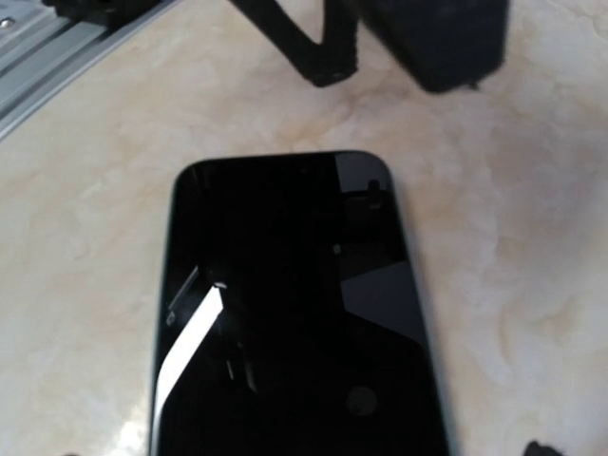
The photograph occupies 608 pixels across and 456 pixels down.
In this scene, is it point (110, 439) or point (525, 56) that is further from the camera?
point (525, 56)

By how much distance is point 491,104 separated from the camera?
19.5 centimetres

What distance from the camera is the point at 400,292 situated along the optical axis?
5.06 inches

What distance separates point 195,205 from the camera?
14.8cm

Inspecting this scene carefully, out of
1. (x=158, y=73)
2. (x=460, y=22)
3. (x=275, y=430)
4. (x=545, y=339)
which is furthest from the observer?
(x=158, y=73)

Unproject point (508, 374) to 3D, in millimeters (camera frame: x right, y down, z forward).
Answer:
(57, 40, 122)

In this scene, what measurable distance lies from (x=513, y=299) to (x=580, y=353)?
25 mm

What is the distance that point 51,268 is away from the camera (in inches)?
5.71

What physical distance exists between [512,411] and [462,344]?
0.023 metres

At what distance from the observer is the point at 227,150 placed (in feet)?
0.580

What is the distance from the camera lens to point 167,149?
0.178 m

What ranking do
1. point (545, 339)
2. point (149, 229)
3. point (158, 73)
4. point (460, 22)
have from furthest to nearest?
1. point (158, 73)
2. point (149, 229)
3. point (545, 339)
4. point (460, 22)

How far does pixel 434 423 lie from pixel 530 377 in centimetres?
3.5

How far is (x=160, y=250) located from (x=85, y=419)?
0.056 m

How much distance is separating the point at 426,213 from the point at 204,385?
0.293 ft

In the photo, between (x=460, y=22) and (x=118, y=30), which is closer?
(x=460, y=22)

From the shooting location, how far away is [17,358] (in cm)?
12.5

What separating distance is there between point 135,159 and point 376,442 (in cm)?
12.9

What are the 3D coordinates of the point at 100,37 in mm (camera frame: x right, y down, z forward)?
(-104, -100, 233)

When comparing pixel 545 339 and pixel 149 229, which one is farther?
pixel 149 229

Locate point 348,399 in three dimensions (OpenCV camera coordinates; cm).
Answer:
(1.2, 4.1, 11.1)

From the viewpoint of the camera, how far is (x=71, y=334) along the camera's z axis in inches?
5.14

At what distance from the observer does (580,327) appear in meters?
0.130
